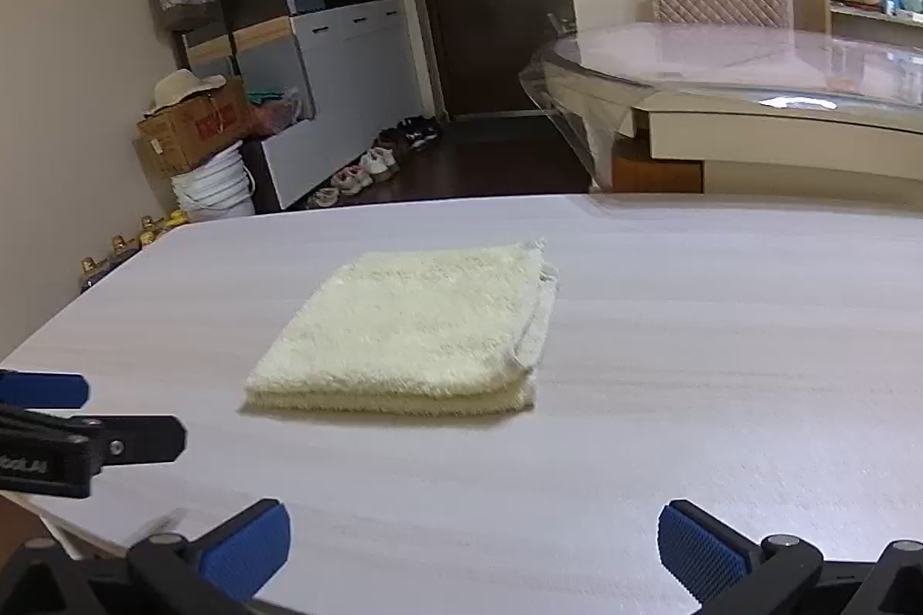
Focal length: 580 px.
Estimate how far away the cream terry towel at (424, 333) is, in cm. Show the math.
Physical size ≈ 14.9 cm
Opposite edges: (272, 345), (548, 324)
Size in the image = sqrt((548 - 272)^2 + (345 - 324)^2) = 277 px
Distance = focal length * physical size / size in the image = 580 * 14.9 / 277 = 31.2 cm
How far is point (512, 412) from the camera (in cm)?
25.4
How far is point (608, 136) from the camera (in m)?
0.474
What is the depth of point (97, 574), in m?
0.073
